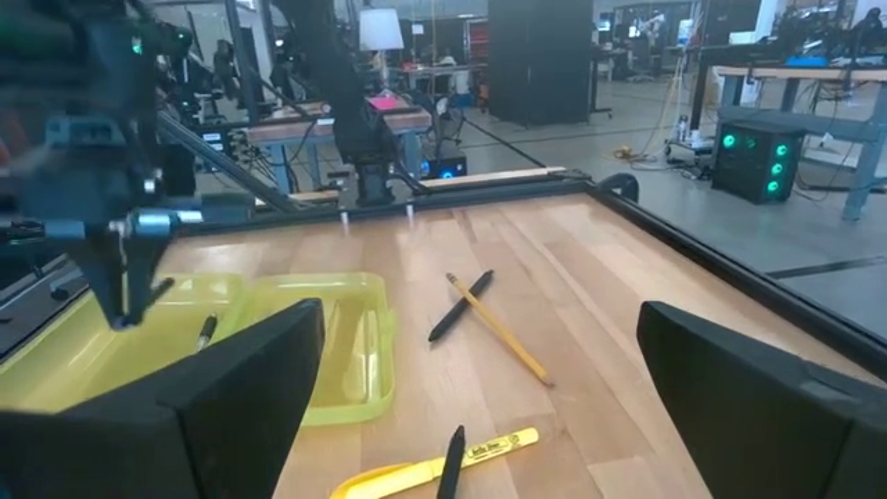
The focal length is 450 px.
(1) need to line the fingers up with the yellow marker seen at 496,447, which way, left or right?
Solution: right
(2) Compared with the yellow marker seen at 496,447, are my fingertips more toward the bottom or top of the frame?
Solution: top
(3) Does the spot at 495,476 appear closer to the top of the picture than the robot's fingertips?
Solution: no
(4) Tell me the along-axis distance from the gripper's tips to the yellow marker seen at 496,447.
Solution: about 0.132 metres
